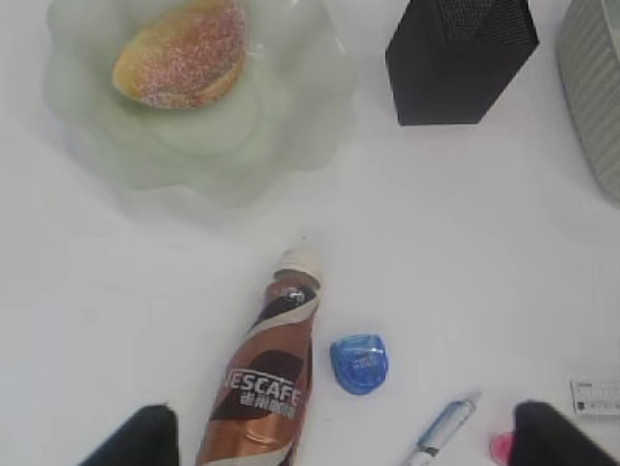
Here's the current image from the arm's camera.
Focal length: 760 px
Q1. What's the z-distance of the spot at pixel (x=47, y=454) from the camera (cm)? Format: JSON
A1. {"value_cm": 47.6}

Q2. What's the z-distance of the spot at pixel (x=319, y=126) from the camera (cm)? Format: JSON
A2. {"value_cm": 56.1}

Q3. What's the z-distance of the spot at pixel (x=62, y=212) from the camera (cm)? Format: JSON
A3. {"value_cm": 54.0}

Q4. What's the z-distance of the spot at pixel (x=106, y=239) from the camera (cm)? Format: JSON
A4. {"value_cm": 53.7}

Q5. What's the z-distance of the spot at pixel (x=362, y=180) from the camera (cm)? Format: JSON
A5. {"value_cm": 59.5}

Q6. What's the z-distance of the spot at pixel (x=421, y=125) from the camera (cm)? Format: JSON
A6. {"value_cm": 62.6}

